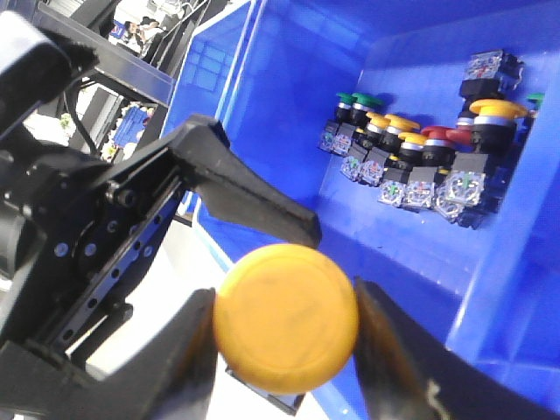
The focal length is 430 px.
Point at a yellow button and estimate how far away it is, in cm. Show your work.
Position in the image: (286, 308)
Edges: (286, 244), (286, 393)
Span in the image = 393 - 244 = 149 px
Real span ≈ 3.5 cm
Distance = focal length * real span / span in the image = 430 * 3.5 / 149 = 10.1 cm
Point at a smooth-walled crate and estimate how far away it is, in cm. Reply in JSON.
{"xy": [481, 288], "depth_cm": 15.0}
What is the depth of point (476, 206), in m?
0.304
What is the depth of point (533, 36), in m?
0.342
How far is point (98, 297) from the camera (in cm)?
19.0
